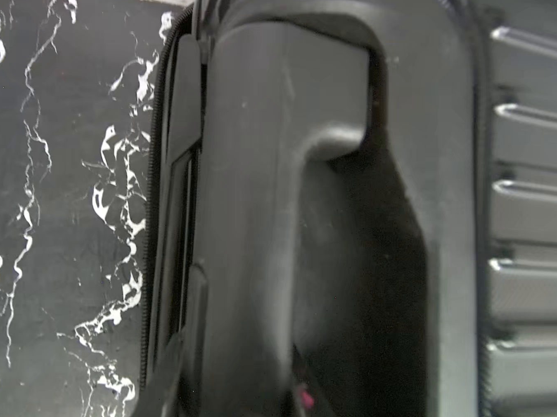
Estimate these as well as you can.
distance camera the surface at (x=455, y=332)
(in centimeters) 8.6 cm
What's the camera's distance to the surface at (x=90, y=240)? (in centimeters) 21.0 cm
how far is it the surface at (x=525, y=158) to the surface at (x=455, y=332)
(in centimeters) 5.5 cm
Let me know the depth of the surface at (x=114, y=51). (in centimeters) 22.7 cm
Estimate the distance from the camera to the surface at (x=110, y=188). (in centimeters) 21.8 cm
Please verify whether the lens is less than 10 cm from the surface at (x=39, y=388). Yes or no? no
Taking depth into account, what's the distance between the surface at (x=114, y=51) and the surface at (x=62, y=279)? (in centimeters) 19.3 cm
